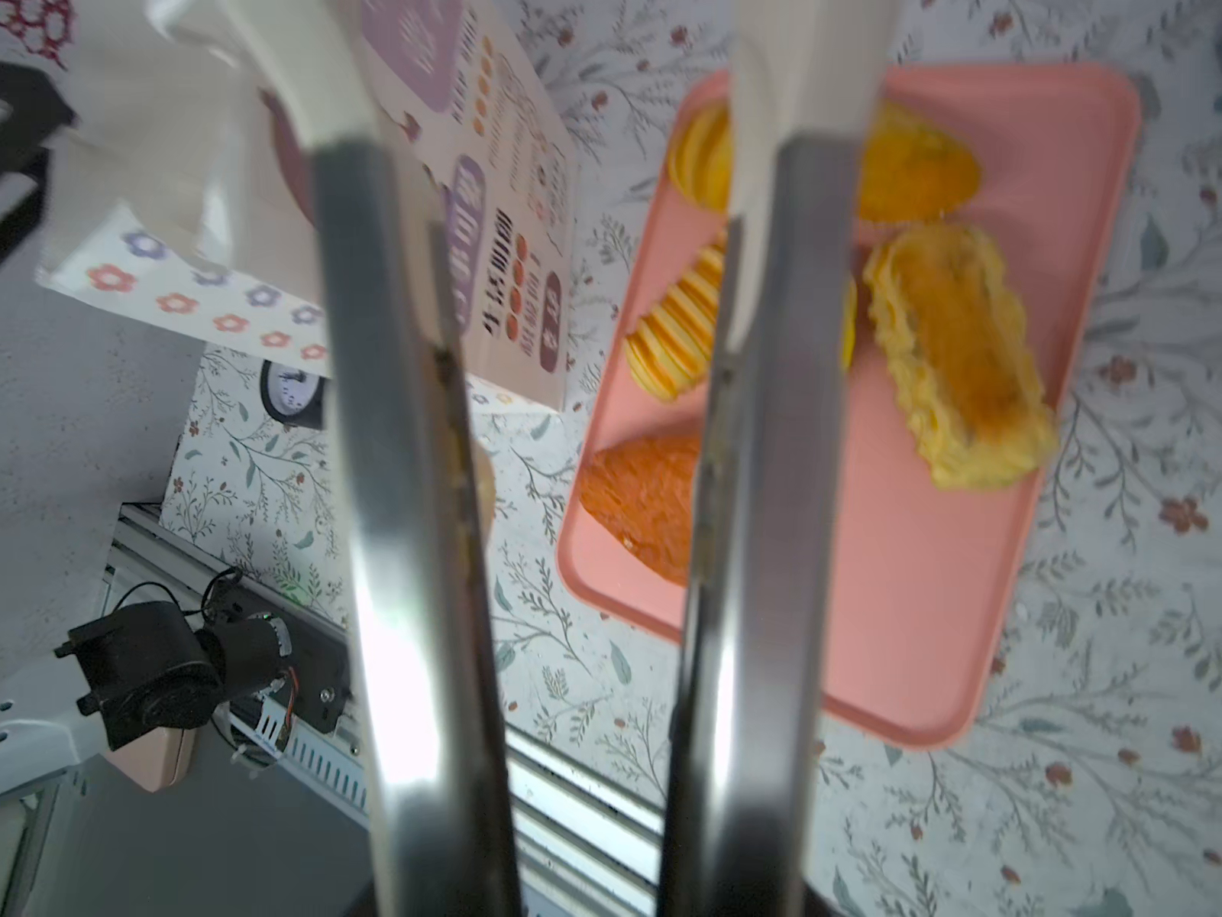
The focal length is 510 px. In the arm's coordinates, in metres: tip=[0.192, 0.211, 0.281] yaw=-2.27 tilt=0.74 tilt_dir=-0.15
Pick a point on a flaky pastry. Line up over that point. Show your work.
Flaky pastry: pixel (961, 357)
Going straight down, the gripper lands at: (759, 587)
Gap right in the picture: about 0.113 m
Gap up in the picture: about 0.120 m
Picture right, in the arm's axes = (cos(yaw), sin(yaw)) = (cos(-2.27), sin(-2.27)) = (-0.644, -0.765)
Picture up, in the arm's axes = (-sin(yaw), cos(yaw)) = (0.765, -0.644)
Move = gap right * picture right + gap up * picture up = 0.113 * (-0.644, -0.765) + 0.120 * (0.765, -0.644) = (0.019, -0.164) m
Target = tip + move = (0.192, 0.211) + (0.019, -0.164) = (0.211, 0.047) m
Length of the move = sqrt(0.019^2 + (-0.164)^2) = 0.165 m
Lined up to begin with (within 0.02 m)? 0.165 >= 0.02, so no
